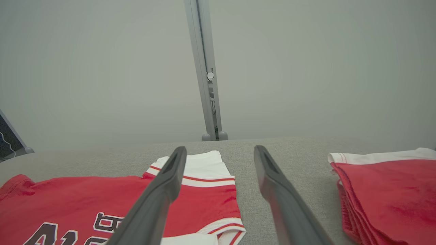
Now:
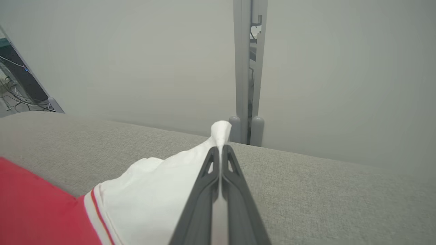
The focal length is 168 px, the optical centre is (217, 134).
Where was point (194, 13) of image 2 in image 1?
[170, 70]
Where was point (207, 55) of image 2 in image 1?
[181, 95]
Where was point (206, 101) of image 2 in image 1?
[183, 127]
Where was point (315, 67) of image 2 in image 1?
[249, 95]
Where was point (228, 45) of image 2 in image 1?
[194, 87]
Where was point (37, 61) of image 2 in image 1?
out of view
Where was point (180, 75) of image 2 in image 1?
[161, 111]
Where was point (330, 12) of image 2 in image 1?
[249, 65]
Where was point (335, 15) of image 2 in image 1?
[252, 67]
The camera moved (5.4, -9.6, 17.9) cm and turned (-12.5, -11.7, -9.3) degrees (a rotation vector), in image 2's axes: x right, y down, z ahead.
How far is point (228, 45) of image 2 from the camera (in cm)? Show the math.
In image 1: (194, 87)
Lens distortion: small
Corrected for the turn = (194, 87) rotated by (12.5, 11.7, 9.3) degrees = (240, 44)
Shift in x = 240 - 228 = 12 px
Pixels from centre = 240 - 217 = 23 px
Depth = (focal length * move right - pixels from centre * move ahead) / shift = (168 * 5.4 - 23 * 17.9) / 12 = (907.2 - 411.7) / 12 = 495.5 / 12 = 41.3 cm
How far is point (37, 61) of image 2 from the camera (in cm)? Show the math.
In image 1: out of view, so can't triangulate
Estimated depth ≈ 77.3 cm
